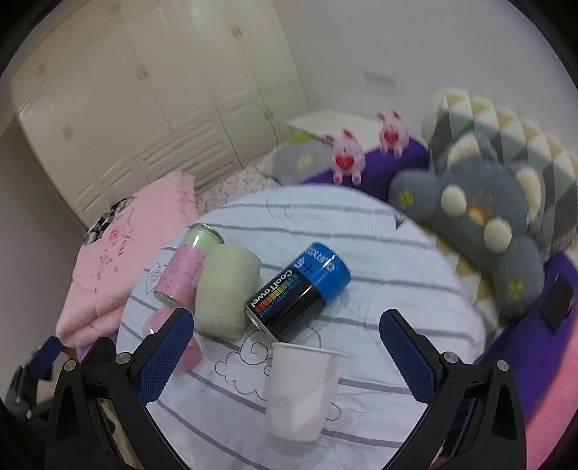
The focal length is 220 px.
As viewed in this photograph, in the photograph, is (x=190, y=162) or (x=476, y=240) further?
(x=190, y=162)

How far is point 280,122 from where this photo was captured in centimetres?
179.6

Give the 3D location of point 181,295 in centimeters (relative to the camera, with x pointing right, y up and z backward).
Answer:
(-14.0, -6.5, -27.4)

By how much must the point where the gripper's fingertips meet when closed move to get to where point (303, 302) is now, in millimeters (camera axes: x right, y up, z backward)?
(18, -18, -89)

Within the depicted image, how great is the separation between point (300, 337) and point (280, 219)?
0.212 m

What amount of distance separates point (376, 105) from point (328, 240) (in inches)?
48.69

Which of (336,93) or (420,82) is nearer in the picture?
(420,82)

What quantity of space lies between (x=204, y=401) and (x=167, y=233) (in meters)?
0.791

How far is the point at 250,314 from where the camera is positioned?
222mm

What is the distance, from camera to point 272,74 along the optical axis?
1475 millimetres

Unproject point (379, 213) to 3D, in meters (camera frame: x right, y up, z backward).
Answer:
(0.150, 0.055, -0.331)

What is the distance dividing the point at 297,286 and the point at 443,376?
0.566ft

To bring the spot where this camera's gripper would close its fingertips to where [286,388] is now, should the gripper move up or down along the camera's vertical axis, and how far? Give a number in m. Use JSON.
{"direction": "down", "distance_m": 0.080}

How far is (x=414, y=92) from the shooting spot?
29.83 inches

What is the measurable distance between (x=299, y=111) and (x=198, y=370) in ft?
6.931

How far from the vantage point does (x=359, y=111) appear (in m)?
1.249

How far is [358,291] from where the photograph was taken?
0.850 feet

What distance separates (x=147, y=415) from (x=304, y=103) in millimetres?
2217

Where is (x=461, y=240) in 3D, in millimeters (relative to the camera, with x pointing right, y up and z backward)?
(533, 21, -516)

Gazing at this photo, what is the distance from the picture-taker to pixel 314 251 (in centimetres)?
24.1

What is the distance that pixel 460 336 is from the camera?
0.586 ft

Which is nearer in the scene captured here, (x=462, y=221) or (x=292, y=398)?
(x=292, y=398)

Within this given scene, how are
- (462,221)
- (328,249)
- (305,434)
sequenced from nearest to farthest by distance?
(305,434) → (328,249) → (462,221)

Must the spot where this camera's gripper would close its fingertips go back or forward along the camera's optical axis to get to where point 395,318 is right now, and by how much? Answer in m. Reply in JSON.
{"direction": "back", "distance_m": 0.036}

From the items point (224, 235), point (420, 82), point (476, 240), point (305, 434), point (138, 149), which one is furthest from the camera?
point (138, 149)

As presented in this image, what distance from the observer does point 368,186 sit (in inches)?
25.65

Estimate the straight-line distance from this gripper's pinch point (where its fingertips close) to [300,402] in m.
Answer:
0.092
